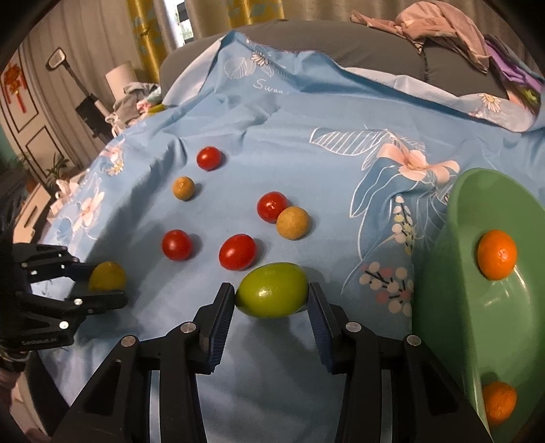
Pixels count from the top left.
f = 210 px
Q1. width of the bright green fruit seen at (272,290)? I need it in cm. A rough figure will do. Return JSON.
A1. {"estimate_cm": 4}

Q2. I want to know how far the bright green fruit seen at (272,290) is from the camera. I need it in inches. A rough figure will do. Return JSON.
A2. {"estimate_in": 4}

